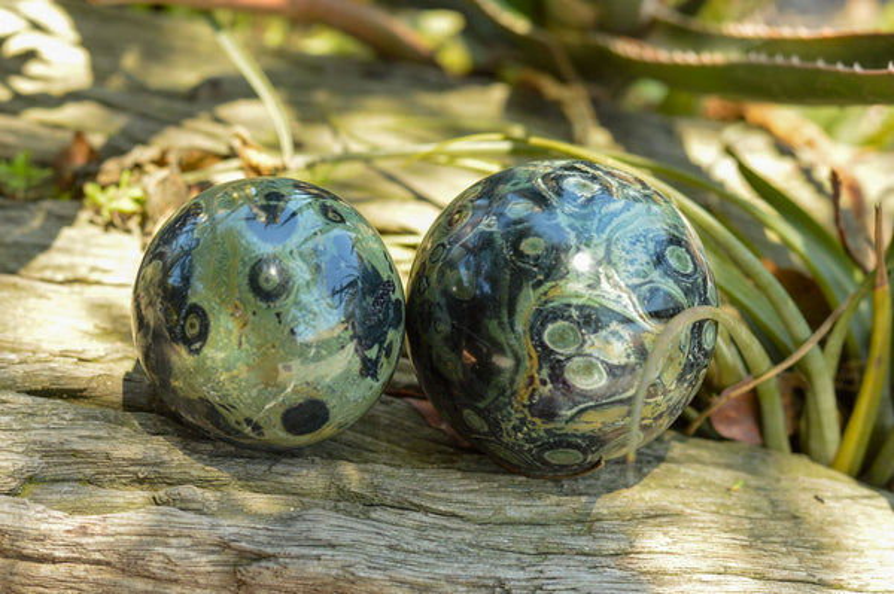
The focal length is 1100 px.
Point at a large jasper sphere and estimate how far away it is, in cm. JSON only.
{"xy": [556, 313], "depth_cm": 22.3}
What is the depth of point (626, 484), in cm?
25.7
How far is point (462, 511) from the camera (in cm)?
24.2
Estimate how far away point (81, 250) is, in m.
0.30
